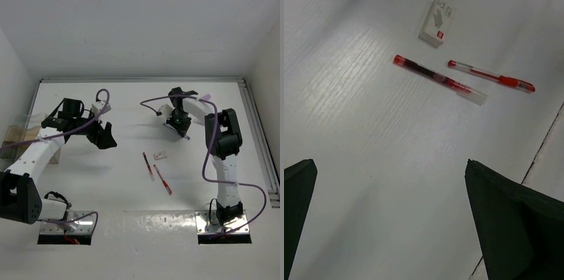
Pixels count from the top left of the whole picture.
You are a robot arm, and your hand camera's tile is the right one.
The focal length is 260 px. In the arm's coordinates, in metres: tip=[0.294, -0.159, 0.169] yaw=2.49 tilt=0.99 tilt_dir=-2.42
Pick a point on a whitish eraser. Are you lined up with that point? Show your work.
Whitish eraser: pixel (438, 21)
Spot straight below the gripper: (352, 162)
Gap right in the image ≈ 0.105 m
Gap up in the image ≈ 0.178 m
Image right, in the arm's axes = (cos(yaw), sin(yaw)) = (cos(2.49), sin(2.49)) = (-0.795, 0.606)
Image up, in the arm's axes = (-sin(yaw), cos(yaw)) = (-0.606, -0.795)
Move = gap right × image right + gap up × image up = 0.105 × (-0.795, 0.606) + 0.178 × (-0.606, -0.795) = (-0.191, -0.078) m
Target = tip + move = (0.294, -0.159) + (-0.191, -0.078) = (0.103, -0.237) m
Length of the move = √((-0.191)² + (-0.078)²) = 0.206 m
Lined up (within 0.02 m)? 0.206 ≥ 0.02, so no
